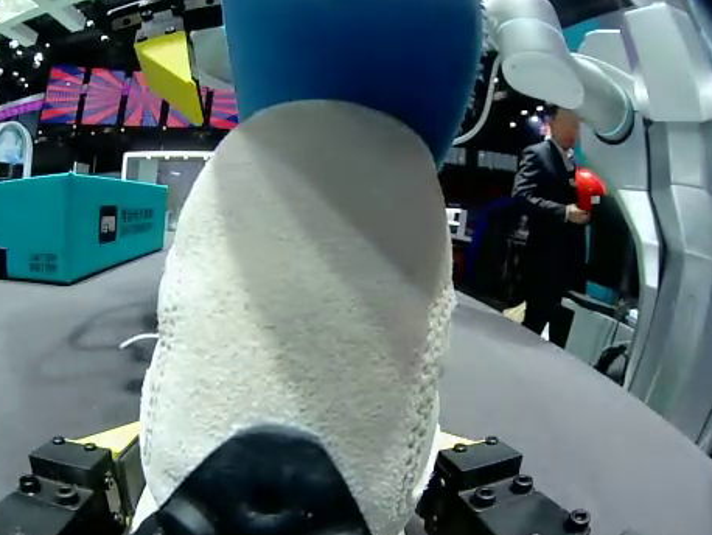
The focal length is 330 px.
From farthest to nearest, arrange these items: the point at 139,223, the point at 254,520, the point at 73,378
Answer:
the point at 139,223 > the point at 73,378 > the point at 254,520

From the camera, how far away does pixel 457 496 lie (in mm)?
60

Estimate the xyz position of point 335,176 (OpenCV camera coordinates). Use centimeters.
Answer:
(-0.4, -1.8, 6.4)

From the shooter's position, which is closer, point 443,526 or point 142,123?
point 443,526

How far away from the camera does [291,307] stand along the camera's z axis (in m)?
0.057

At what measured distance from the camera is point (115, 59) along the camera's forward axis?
11.555 feet

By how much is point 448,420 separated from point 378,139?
0.168 m

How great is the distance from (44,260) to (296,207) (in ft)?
1.400

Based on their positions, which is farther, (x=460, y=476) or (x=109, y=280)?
(x=109, y=280)

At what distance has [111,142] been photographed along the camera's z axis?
3900mm

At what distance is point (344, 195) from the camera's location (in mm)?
64

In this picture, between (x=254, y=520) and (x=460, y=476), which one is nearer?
(x=254, y=520)

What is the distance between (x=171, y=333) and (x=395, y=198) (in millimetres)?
52

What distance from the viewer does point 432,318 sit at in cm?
6.4

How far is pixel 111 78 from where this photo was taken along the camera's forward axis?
141.43 inches

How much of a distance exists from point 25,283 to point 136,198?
0.820 ft

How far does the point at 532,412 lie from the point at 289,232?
0.225 metres

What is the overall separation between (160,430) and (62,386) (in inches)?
5.94

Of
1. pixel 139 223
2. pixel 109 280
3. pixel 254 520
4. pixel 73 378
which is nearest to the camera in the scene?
pixel 254 520

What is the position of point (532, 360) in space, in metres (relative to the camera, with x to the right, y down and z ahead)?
(0.194, 0.090, 0.307)

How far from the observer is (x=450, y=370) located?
0.251 m

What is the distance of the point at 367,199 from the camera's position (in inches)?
2.56

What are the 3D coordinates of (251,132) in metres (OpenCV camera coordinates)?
(-0.021, -0.029, 0.064)
